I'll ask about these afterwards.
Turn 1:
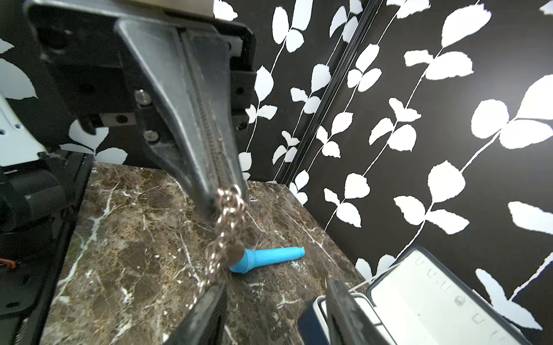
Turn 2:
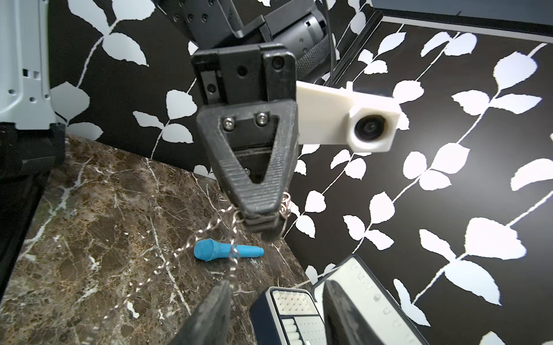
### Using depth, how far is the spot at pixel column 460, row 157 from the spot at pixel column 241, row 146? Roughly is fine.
71 cm

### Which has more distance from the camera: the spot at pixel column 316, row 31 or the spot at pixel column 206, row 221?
The spot at pixel column 206, row 221

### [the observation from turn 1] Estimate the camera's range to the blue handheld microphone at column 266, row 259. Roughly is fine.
46 cm

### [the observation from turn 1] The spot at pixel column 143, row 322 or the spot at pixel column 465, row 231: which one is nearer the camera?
The spot at pixel column 143, row 322

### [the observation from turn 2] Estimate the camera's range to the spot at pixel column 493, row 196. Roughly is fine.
49 cm

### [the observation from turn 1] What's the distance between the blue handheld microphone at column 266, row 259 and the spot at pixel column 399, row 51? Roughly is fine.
74 cm

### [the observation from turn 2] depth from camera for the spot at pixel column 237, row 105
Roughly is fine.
12 cm

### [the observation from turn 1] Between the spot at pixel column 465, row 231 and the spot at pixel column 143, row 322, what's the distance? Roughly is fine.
70 cm

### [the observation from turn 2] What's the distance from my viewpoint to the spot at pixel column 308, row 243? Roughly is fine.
77 cm

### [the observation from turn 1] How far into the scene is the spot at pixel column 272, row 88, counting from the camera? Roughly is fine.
70 cm

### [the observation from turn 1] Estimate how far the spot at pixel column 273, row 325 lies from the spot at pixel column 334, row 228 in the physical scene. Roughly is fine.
45 cm

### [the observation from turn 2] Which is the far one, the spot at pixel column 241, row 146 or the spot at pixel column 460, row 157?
The spot at pixel column 460, row 157

